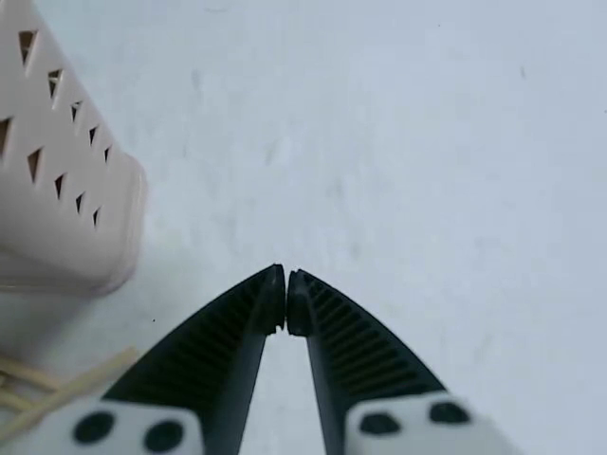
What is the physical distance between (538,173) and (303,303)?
0.660ft

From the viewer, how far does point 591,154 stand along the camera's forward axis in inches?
10.53

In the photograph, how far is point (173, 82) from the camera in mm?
259

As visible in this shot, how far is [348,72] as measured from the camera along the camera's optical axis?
0.272 m

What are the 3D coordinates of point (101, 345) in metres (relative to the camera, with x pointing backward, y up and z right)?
(-0.205, -0.056, -0.101)

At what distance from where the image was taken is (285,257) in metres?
0.227

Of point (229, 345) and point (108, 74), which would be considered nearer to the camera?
point (229, 345)

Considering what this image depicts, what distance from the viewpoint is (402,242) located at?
0.235 m

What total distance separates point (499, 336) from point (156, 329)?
0.174 m

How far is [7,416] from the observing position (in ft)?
0.626

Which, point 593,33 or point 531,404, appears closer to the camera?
point 531,404

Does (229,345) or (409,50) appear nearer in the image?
(229,345)

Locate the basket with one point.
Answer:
(58,181)

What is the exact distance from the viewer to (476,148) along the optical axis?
26.0cm

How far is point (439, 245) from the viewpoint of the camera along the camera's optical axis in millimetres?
236

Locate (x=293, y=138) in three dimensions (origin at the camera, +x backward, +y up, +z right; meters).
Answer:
(-0.252, 0.053, -0.011)

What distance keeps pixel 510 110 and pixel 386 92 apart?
0.080m

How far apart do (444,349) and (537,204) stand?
0.104 meters
